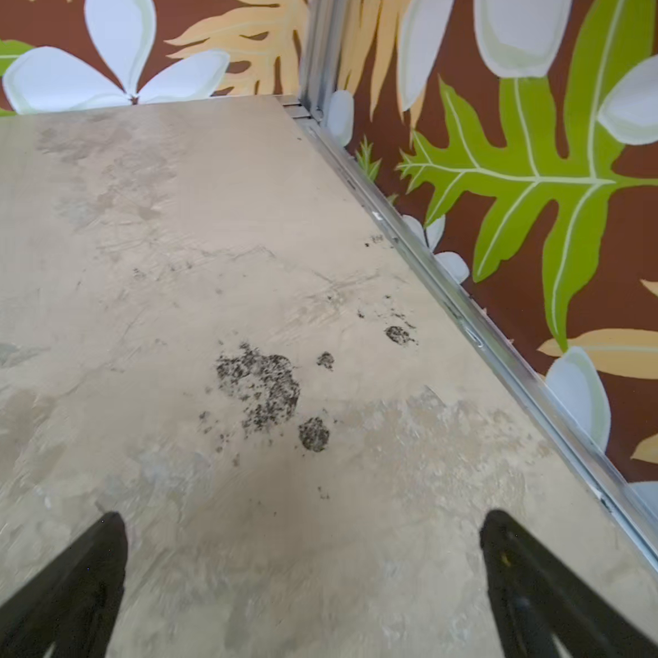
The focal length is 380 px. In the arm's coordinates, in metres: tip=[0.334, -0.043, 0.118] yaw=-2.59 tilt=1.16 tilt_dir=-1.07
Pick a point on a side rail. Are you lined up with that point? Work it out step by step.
Side rail: at (521, 375)
Spot straight below the gripper: (272, 593)
Gap right in the image ≈ 0.198 m
Gap up in the image ≈ 0.141 m
Image right, in the arm's axes = (cos(yaw), sin(yaw)) = (cos(-2.59), sin(-2.59)) = (-0.852, -0.524)
Image up, in the arm's axes = (-sin(yaw), cos(yaw)) = (0.524, -0.852)
Move = gap right × image right + gap up × image up = 0.198 × (-0.852, -0.524) + 0.141 × (0.524, -0.852) = (-0.095, -0.224) m
New position = tip + move = (0.334, -0.043) + (-0.095, -0.224) = (0.239, -0.267) m
Distance to move = √((-0.095)² + (-0.224)²) = 0.243 m
Lined up (within 0.02 m)? 0.243 ≥ 0.02, so no
